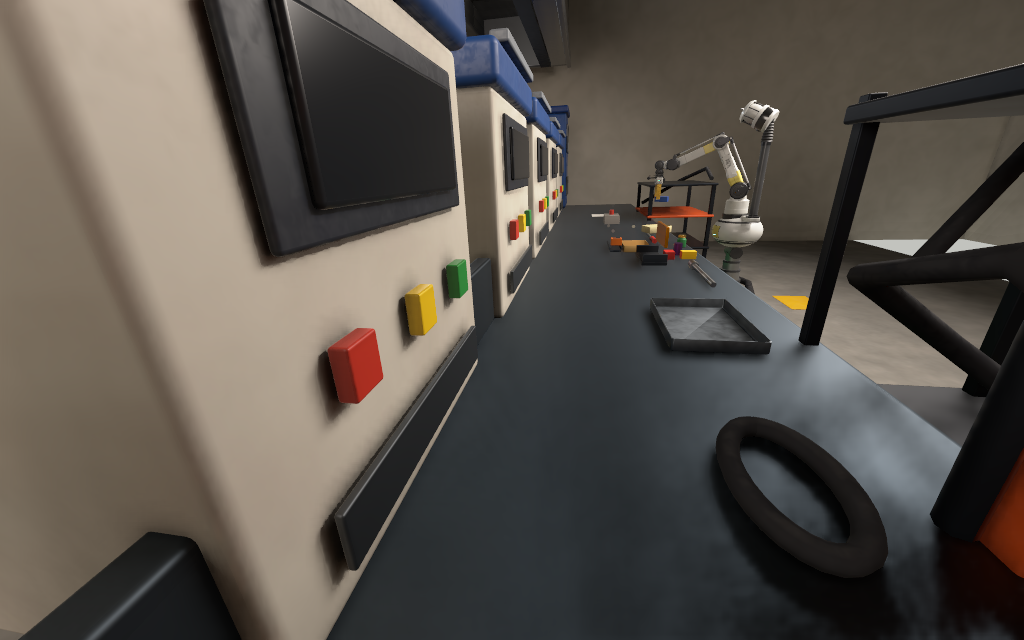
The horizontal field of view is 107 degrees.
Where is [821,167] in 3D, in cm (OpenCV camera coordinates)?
(540.4, -266.3, 667.4)

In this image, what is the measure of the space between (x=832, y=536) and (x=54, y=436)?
1.002m

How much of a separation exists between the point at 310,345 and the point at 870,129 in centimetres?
144.5

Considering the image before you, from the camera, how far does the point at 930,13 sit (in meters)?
5.743

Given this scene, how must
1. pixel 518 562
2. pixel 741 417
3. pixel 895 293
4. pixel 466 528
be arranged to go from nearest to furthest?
1. pixel 518 562
2. pixel 466 528
3. pixel 741 417
4. pixel 895 293

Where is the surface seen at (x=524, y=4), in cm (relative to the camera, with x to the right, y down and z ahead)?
(12.9, -325.1, 393.9)

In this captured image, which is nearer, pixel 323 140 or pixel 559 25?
pixel 323 140

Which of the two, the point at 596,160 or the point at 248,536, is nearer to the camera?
the point at 248,536

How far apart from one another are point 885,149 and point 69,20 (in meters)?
9.407

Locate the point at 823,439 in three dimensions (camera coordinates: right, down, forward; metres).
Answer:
(0.682, 0.262, 0.837)

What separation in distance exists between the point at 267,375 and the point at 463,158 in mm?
1191

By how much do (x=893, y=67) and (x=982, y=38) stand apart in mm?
1112

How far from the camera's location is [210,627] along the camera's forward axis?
0.380 metres

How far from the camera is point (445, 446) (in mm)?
863

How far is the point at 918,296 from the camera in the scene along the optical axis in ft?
13.303

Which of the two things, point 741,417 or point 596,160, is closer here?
point 741,417

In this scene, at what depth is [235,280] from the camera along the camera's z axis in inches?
13.86

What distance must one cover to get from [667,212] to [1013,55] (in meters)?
6.408

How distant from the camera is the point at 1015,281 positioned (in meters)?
0.645

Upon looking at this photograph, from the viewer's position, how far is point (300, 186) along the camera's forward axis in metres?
0.402

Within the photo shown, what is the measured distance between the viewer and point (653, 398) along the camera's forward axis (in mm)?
1010

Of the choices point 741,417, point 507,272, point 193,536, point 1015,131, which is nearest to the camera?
point 193,536

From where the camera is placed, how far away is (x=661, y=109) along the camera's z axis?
22.219 ft
